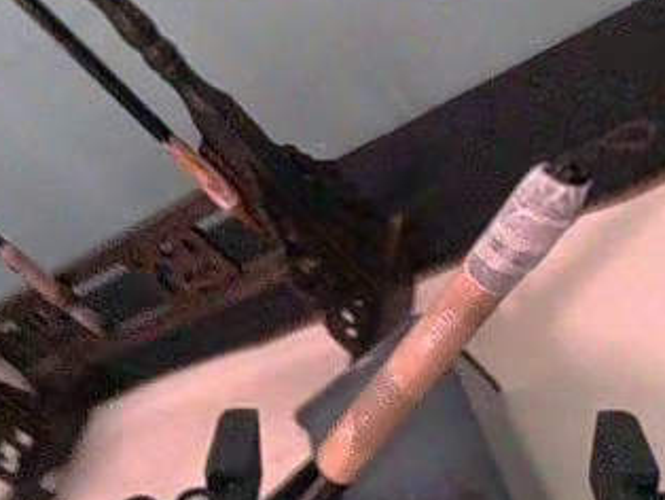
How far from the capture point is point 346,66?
1.688 ft

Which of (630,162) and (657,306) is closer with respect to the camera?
(657,306)

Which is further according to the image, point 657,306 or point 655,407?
point 657,306

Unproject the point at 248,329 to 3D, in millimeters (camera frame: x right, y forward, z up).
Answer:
(-46, 480, -44)

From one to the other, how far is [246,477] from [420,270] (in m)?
0.26

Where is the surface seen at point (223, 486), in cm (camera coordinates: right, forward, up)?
(-1.9, 15.1, -4.1)

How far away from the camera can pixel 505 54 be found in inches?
19.00

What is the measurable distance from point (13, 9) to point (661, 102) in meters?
0.40

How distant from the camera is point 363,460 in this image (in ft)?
0.78

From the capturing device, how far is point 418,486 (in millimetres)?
252

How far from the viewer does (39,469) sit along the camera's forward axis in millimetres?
505

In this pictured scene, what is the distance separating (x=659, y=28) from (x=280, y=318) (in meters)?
0.25

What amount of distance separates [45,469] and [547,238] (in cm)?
41.0

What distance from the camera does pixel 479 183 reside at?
16.65 inches

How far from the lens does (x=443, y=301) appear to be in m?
0.20

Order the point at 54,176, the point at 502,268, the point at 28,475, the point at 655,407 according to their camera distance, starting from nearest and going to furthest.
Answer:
1. the point at 502,268
2. the point at 655,407
3. the point at 28,475
4. the point at 54,176

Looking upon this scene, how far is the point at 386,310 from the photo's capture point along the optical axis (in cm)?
37.2

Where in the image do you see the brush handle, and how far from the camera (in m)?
(447,310), 0.203 m
